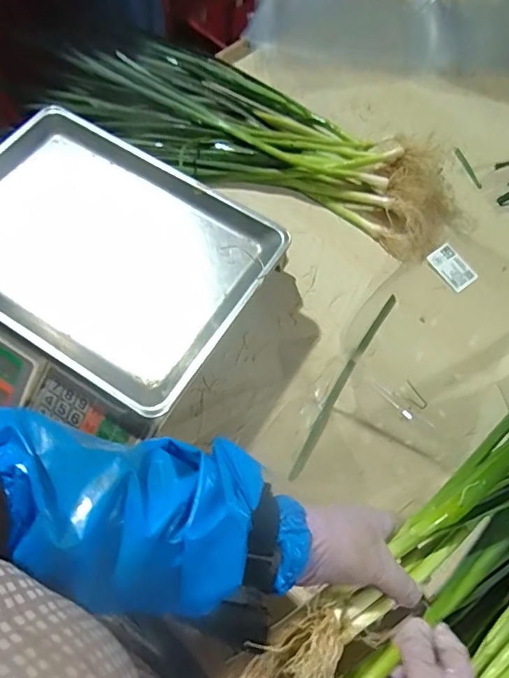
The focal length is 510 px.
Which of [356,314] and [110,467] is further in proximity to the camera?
[356,314]

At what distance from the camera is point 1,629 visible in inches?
8.30

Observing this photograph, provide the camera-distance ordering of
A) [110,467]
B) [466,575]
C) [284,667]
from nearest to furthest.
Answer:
[110,467] < [284,667] < [466,575]

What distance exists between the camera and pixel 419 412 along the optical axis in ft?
1.86

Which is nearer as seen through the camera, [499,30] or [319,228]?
[319,228]

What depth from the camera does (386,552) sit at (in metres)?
0.39

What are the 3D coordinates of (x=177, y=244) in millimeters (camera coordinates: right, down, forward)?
(-101, -123, 666)

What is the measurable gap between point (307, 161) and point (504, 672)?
1.928 feet

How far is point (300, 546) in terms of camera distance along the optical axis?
1.162ft

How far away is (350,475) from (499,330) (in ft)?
0.85

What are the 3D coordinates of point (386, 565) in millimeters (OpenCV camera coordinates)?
(100, 171, 387)

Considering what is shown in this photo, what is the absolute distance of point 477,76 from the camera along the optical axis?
81.3 cm

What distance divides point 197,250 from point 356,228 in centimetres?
21.2

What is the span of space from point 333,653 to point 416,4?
3.128ft

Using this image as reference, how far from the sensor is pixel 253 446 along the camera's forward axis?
1.813 ft

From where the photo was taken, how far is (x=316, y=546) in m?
0.36

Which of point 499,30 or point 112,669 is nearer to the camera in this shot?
point 112,669

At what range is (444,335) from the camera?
2.006 ft

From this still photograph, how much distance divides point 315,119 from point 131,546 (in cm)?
61.5

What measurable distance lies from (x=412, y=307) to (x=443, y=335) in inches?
1.94

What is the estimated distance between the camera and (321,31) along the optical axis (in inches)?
32.80

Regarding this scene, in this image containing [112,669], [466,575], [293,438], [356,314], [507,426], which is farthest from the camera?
[356,314]

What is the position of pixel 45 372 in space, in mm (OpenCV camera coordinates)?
(-208, 34, 508)
